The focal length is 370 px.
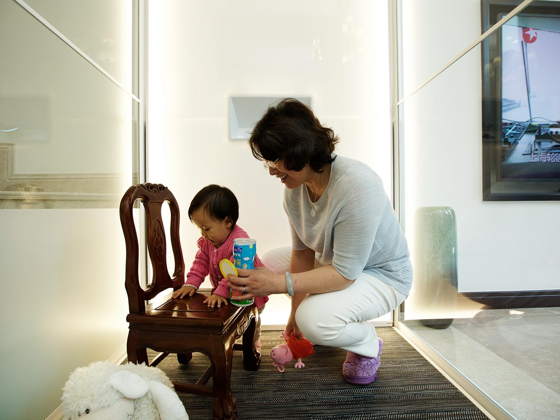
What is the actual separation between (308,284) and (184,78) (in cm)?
148

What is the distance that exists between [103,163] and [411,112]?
1598 mm

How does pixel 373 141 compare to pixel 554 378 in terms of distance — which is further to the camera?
pixel 373 141

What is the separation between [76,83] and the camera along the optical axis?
1428 mm

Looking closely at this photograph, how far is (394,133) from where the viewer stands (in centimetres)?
221

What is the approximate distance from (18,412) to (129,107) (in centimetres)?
147

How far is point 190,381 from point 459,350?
3.69 feet

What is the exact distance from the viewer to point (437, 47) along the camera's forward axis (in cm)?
179

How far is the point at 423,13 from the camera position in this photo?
6.27ft

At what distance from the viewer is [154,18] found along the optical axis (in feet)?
7.03

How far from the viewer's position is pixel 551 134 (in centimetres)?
108

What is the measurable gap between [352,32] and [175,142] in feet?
4.04

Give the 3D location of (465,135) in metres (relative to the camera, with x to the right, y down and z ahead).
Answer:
(0.75, -0.30, 1.52)

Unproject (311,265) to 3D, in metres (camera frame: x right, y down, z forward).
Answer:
(0.14, 0.25, 1.69)

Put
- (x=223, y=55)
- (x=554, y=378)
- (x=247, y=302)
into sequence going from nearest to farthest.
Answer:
(x=554, y=378) → (x=247, y=302) → (x=223, y=55)

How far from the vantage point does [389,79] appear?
2240 millimetres

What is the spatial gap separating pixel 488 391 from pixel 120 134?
6.35 feet

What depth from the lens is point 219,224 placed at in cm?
162

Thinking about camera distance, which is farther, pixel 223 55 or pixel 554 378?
pixel 223 55

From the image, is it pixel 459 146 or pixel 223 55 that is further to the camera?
pixel 223 55

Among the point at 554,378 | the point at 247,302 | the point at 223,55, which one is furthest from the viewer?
the point at 223,55

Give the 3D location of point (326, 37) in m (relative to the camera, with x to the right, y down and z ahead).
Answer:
(0.27, -1.02, 2.19)

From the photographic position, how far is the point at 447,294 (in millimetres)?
1705
